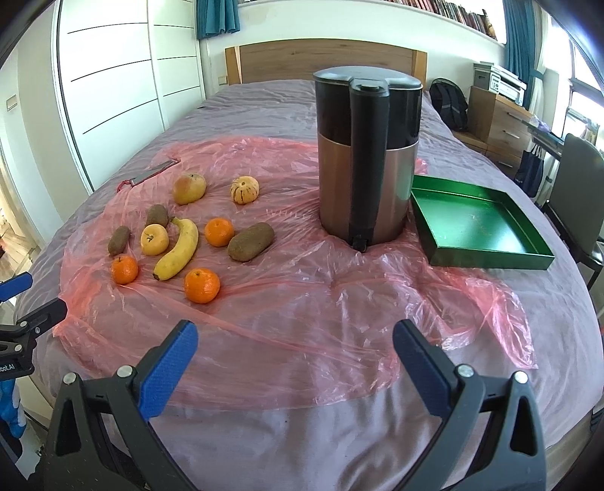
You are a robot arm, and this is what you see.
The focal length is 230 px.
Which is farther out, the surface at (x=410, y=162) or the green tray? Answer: The green tray is farther.
